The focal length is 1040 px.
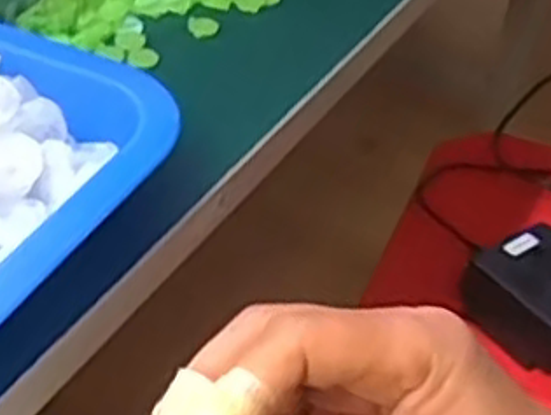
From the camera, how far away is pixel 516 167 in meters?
0.835

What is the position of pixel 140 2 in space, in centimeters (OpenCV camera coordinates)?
(-6.5, -9.9, 49.7)

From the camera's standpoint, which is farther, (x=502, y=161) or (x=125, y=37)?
(x=502, y=161)

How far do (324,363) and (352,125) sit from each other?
1422mm

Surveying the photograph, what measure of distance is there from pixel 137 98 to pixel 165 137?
24mm

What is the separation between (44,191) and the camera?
0.366 metres

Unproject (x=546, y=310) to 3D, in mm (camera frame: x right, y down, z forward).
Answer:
(170, 65, 660)

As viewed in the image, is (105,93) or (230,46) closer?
(105,93)

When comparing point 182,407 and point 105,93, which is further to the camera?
point 105,93

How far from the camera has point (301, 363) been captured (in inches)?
11.03

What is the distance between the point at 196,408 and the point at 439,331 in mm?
72

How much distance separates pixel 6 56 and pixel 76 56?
1.10 inches

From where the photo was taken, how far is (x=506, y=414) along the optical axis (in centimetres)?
29.6

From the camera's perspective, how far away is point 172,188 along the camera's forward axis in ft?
1.328

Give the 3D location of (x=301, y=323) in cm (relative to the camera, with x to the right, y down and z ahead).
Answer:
(0.7, 3.2, 28.6)

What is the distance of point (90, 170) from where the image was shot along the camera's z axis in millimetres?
362

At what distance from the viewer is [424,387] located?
0.954 ft

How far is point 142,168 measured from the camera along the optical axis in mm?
362

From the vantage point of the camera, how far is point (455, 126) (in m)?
1.771

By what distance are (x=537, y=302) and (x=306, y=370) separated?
41.4cm

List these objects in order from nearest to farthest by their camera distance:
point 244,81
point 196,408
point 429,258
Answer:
point 196,408 → point 244,81 → point 429,258

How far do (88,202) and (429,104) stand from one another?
4.687 ft

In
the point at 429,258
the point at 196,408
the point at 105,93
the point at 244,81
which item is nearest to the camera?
the point at 196,408
